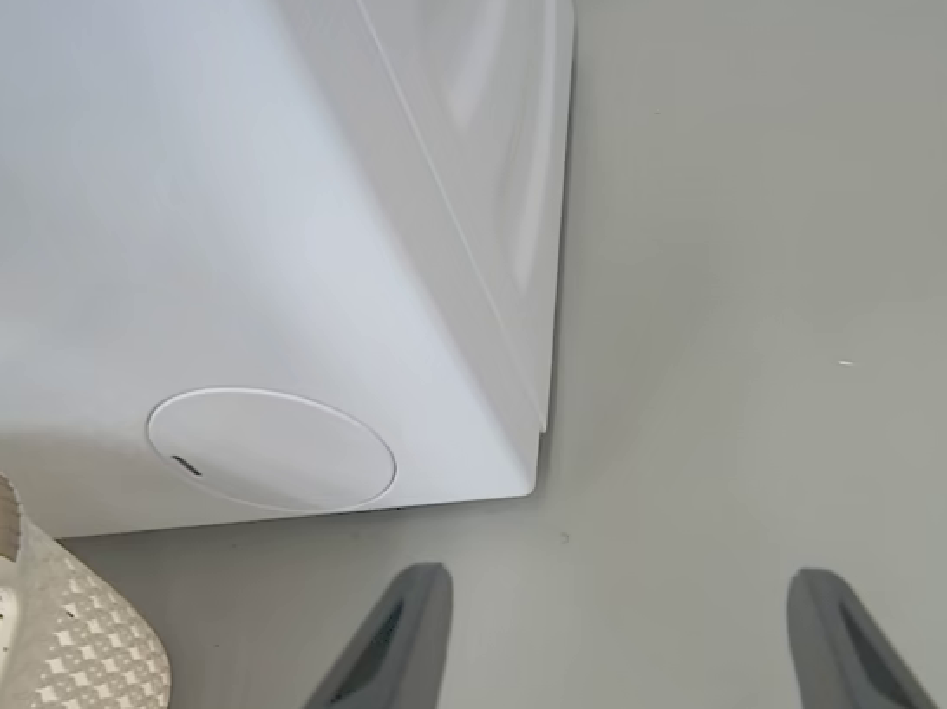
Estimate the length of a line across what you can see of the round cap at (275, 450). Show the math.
True size ~ 11.0 cm
Edge pixels: (148, 425), (393, 474)
Size in the image = sqrt((393 - 148)**2 + (474 - 425)**2) = 250 px
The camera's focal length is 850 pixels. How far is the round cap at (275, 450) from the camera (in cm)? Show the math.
Distance = focal length * true size / size in the image = 850 * 11.0 / 250 = 37.4 cm
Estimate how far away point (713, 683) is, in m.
0.368
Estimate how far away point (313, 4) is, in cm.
22.7
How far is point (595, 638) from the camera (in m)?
0.390
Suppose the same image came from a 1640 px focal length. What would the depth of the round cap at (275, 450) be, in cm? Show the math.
Distance = focal length * true size / size in the image = 1640 * 11.0 / 250 = 72.2 cm
